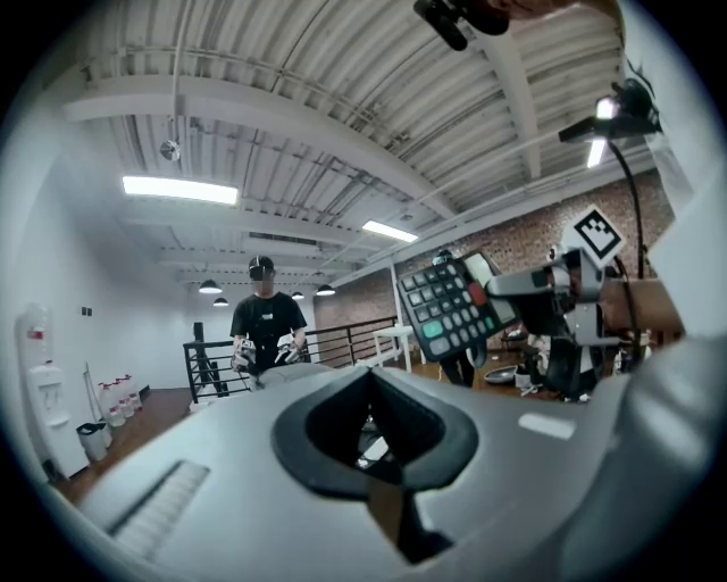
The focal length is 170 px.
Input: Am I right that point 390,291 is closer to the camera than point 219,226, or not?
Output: no
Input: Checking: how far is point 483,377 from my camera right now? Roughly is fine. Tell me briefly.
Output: The depth is 191 cm.
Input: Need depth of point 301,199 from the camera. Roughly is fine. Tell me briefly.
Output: Depth: 234 cm.
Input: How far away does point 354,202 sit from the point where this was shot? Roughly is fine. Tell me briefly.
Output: Estimated at 264 cm.
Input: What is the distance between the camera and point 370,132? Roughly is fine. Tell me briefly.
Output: Close to 144 cm.
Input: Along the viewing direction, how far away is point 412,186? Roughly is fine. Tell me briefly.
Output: Roughly 193 cm from the viewpoint.
